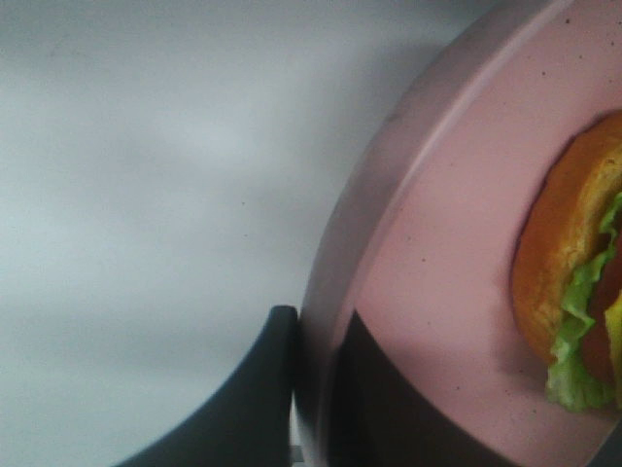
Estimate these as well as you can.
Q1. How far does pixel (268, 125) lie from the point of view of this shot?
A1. 22.1 cm

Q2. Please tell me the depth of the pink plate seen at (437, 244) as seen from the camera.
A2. 13.7 cm

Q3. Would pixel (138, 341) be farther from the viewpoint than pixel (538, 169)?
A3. yes

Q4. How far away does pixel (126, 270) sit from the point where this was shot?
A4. 21.7 cm

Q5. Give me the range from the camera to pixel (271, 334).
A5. 10.0 cm

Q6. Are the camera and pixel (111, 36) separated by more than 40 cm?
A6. no

